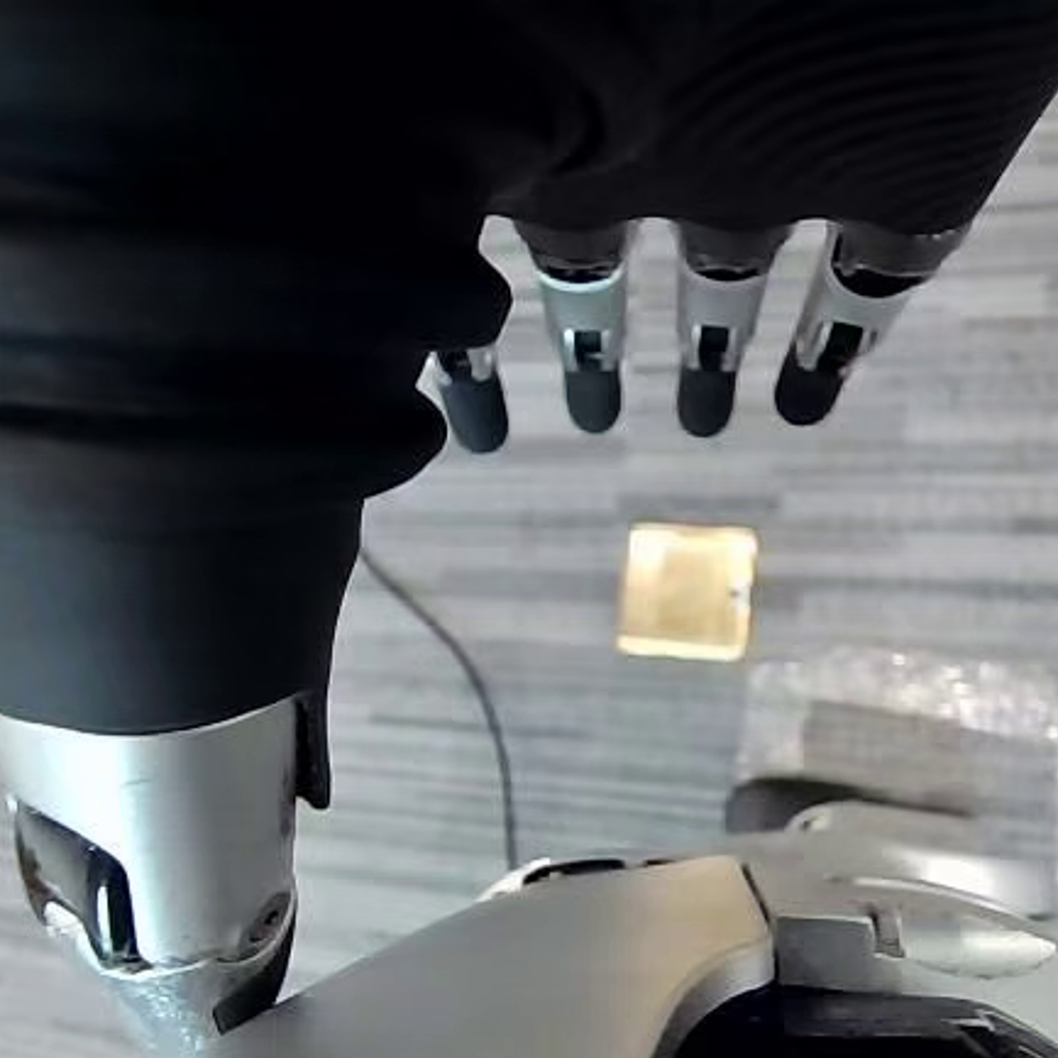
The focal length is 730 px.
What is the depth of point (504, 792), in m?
0.613
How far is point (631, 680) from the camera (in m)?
0.608
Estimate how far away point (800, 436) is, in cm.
62.0
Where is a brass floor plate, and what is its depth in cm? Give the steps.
Pixel: (687, 580)
Opposite edges: (682, 658), (692, 526)
Size in pixels = √((692 - 682)² + (658 - 526)²) = 132 px
Physical size ≈ 11.4 cm
Depth = focal length × physical size / size in pixels = 730 × 11.4 / 132 = 63.0 cm
